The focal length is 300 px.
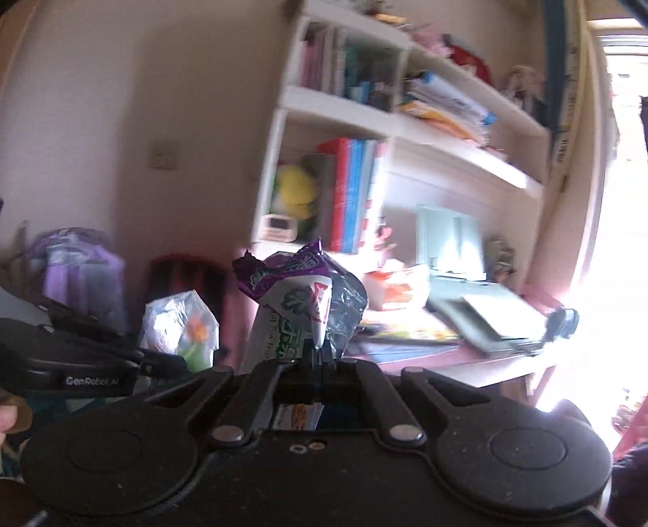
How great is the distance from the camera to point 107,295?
65.5cm

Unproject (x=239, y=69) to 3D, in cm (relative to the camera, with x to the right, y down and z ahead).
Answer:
(-24.1, -62.6, 73.5)

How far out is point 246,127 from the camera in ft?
2.627

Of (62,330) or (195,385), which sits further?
(62,330)

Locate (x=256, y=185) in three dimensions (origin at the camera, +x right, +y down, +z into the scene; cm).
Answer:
(-18.8, -27.1, 86.0)

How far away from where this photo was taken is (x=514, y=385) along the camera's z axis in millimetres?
1093

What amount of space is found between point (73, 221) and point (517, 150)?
1780mm

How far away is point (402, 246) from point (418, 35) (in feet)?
2.345

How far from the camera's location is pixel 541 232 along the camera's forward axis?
1.055 meters

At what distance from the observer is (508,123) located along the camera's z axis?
0.970 metres

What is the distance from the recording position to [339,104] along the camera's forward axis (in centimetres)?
65.1

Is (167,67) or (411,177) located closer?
(167,67)

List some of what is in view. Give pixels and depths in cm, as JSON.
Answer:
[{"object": "pink tabletop", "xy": [458, 360], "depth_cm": 52.2}, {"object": "white biscuit wrapper", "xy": [300, 312], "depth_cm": 12.9}]

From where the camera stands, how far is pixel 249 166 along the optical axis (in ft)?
2.753

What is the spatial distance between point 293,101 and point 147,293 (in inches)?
26.25

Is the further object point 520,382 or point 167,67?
point 520,382

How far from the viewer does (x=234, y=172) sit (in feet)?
2.727

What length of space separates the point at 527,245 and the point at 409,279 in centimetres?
83.4
